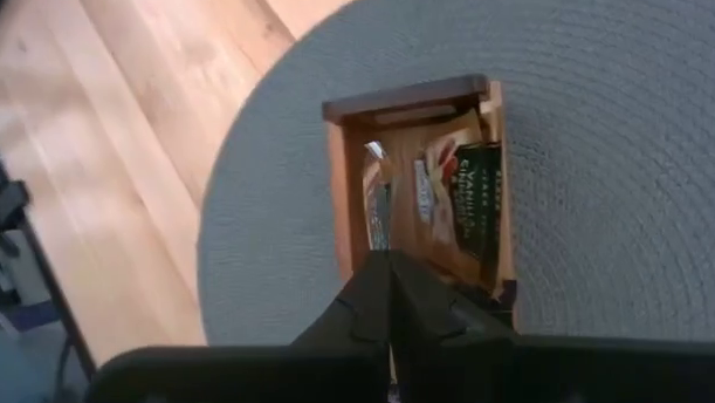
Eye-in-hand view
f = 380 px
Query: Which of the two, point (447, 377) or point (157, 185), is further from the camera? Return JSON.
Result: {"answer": "point (157, 185)"}
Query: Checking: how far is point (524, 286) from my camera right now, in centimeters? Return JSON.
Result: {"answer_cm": 19.6}
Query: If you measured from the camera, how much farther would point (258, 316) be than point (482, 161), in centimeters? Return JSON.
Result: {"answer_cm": 12.2}
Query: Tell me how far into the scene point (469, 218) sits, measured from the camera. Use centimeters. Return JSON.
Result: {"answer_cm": 14.9}
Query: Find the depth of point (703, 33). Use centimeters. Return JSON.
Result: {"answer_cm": 16.5}
